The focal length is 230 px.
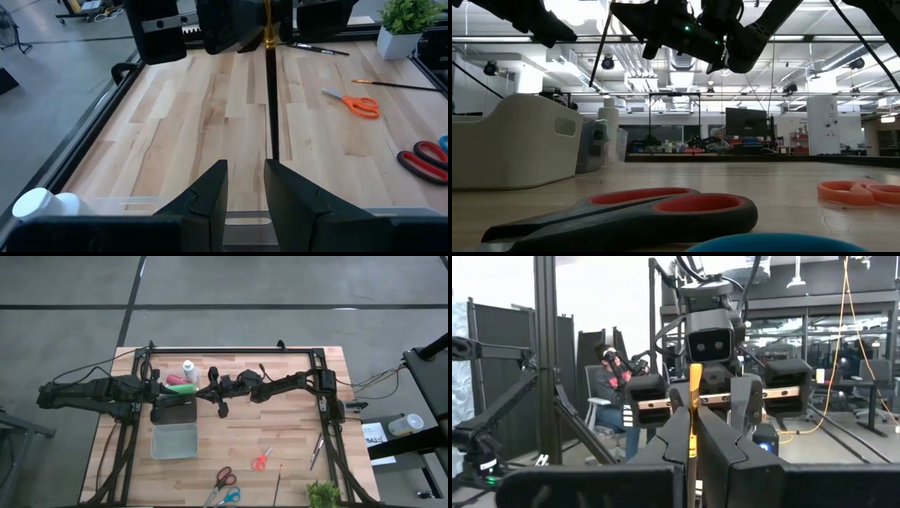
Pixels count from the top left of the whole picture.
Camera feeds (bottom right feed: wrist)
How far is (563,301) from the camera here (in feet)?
10.777

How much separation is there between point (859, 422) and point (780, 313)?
2.199 meters

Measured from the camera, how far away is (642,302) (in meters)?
3.722

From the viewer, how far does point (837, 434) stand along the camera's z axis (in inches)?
129.78

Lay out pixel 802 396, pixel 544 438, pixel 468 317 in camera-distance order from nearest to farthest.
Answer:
1. pixel 802 396
2. pixel 544 438
3. pixel 468 317

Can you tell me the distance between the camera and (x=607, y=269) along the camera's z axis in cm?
357.4

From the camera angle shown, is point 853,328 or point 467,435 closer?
point 467,435

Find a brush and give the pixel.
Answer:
[694,412]

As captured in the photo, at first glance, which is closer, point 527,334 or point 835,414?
point 527,334

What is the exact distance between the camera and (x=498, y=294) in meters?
2.564

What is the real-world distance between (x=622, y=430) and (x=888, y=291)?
14.827 ft

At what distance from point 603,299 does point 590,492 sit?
3881mm

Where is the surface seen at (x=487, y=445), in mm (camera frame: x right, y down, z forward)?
(-479, 171, 576)

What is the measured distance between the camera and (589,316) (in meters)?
3.438

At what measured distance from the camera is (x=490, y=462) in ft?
1.935

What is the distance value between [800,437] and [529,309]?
4.099 meters

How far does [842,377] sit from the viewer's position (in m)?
3.567

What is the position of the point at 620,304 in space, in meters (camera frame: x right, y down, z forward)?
(-0.869, -1.199, 3.634)
